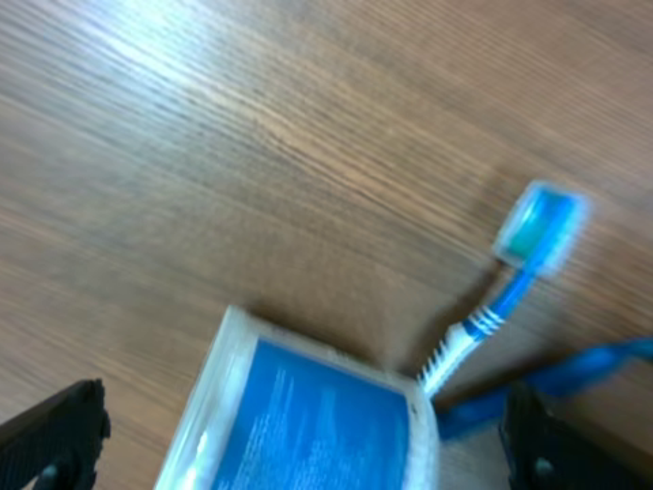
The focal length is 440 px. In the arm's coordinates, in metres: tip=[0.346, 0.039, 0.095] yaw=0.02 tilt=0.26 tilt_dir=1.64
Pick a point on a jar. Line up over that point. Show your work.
Jar: pixel (305, 415)
Where the gripper would land: (307, 276)
Error right in the picture ≈ 0.000 m
Error up in the picture ≈ -0.027 m
Picture right, in the arm's axes = (cos(yaw), sin(yaw)) = (cos(0.02), sin(0.02)) = (1.000, 0.020)
Picture up, in the arm's axes = (-sin(yaw), cos(yaw)) = (-0.020, 1.000)
Move = error right × picture right + error up × picture up = 0.000 × (1.000, 0.020) + (-0.027) × (-0.020, 1.000) = (0.001, -0.027) m
New position = tip + move = (0.346, 0.039) + (0.001, -0.027) = (0.347, 0.012) m
Distance to move = √(0.001² + (-0.027)²) = 0.027 m
Lined up before the move (within 0.02 m)? 0.027 ≥ 0.02, so no
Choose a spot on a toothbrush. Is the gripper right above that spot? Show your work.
Toothbrush: pixel (532, 229)
Where the gripper would land: (307, 276)
Error right in the picture ≈ 0.094 m
Error up in the picture ≈ 0.024 m
Picture right, in the arm's axes = (cos(yaw), sin(yaw)) = (cos(0.02), sin(0.02)) = (1.000, 0.020)
Picture up, in the arm's axes = (-sin(yaw), cos(yaw)) = (-0.020, 1.000)
Move = error right × picture right + error up × picture up = 0.094 × (1.000, 0.020) + 0.024 × (-0.020, 1.000) = (0.094, 0.026) m
New position = tip + move = (0.346, 0.039) + (0.094, 0.026) = (0.440, 0.065) m
Distance to move = √(0.094² + 0.026²) = 0.098 m
Lined up (within 0.02 m)? 0.098 ≥ 0.02, so no
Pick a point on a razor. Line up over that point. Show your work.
Razor: pixel (591, 368)
Where the gripper would land: (307, 276)
Error right in the picture ≈ 0.126 m
Error up in the picture ≈ -0.038 m
Picture right, in the arm's axes = (cos(yaw), sin(yaw)) = (cos(0.02), sin(0.02)) = (1.000, 0.020)
Picture up, in the arm's axes = (-sin(yaw), cos(yaw)) = (-0.020, 1.000)
Move = error right × picture right + error up × picture up = 0.126 × (1.000, 0.020) + (-0.038) × (-0.020, 1.000) = (0.127, -0.035) m
New position = tip + move = (0.346, 0.039) + (0.127, -0.035) = (0.473, 0.004) m
Distance to move = √(0.127² + (-0.035)²) = 0.132 m
Lined up before the move (within 0.02 m)? 0.132 ≥ 0.02, so no
